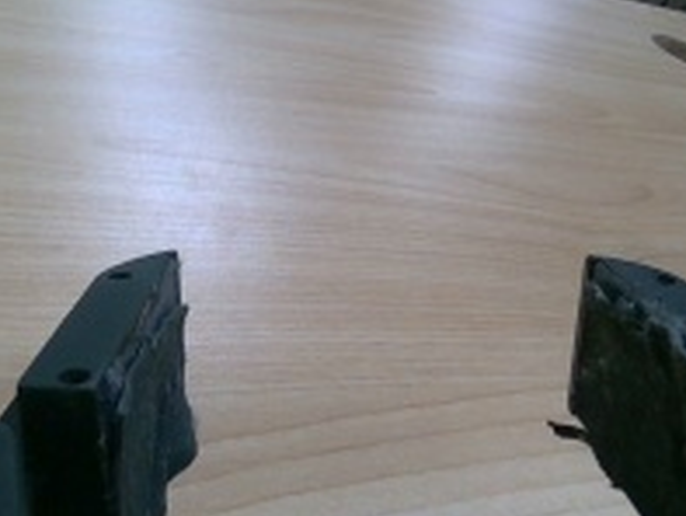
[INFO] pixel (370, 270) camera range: 21 cm
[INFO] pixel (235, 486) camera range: 14 cm
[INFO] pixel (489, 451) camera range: 17 cm
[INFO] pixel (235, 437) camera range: 15 cm
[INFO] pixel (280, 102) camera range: 26 cm
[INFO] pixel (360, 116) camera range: 28 cm
